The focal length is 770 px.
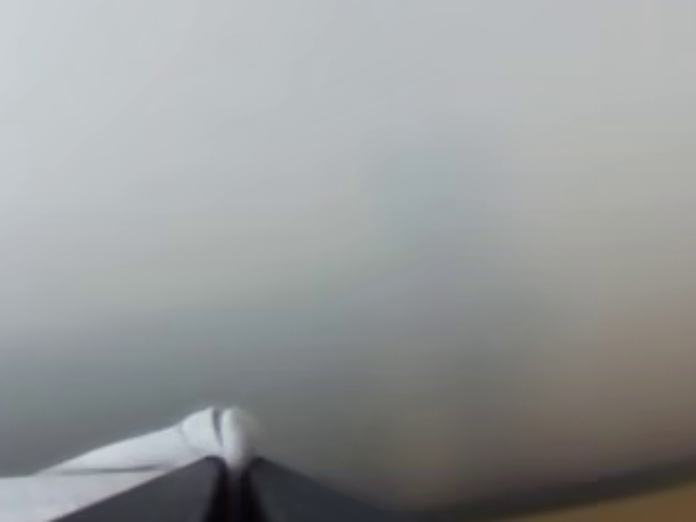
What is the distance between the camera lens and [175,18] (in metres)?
0.384

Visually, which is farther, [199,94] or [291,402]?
[291,402]

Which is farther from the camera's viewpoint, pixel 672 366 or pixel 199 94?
pixel 672 366

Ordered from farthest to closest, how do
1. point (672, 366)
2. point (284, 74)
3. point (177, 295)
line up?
1. point (672, 366)
2. point (177, 295)
3. point (284, 74)

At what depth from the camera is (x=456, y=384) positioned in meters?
0.516

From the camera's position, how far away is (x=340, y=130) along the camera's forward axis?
42.2 centimetres

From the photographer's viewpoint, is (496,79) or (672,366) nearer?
(496,79)

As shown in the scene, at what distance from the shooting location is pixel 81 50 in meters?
0.388

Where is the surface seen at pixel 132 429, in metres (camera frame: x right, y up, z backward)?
(-0.152, -0.121, -0.523)

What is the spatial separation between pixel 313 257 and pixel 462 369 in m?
0.133

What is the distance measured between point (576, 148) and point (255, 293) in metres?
0.213

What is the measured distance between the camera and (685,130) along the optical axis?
17.02 inches

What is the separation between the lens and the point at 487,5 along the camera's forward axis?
1.282 ft

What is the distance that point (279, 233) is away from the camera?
1.480ft

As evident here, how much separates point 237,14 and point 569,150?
0.669 feet

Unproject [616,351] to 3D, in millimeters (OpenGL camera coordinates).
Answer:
(189, -61, -510)

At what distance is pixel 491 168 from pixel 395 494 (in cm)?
26.7

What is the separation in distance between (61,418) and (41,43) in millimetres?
271

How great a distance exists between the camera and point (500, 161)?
43.6 centimetres

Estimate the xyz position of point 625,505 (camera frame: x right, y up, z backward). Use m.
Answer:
(0.211, -0.178, -0.524)

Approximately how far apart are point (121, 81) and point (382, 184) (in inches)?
6.21

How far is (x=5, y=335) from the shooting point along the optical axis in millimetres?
477

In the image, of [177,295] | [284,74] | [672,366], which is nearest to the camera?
[284,74]
